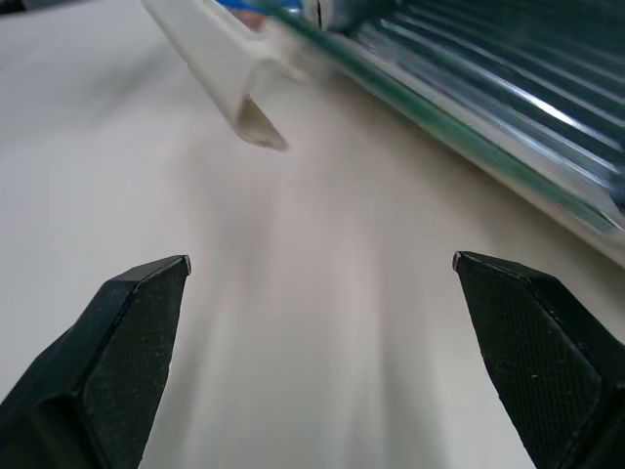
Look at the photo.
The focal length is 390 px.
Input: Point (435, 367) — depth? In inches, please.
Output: The depth is 5.9 inches.
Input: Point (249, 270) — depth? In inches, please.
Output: The depth is 7.5 inches.
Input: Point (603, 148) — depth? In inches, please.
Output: The depth is 7.2 inches.
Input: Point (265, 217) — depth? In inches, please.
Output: The depth is 8.5 inches.
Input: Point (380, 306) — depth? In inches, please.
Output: The depth is 6.8 inches.
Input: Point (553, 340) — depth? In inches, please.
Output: The depth is 2.5 inches.
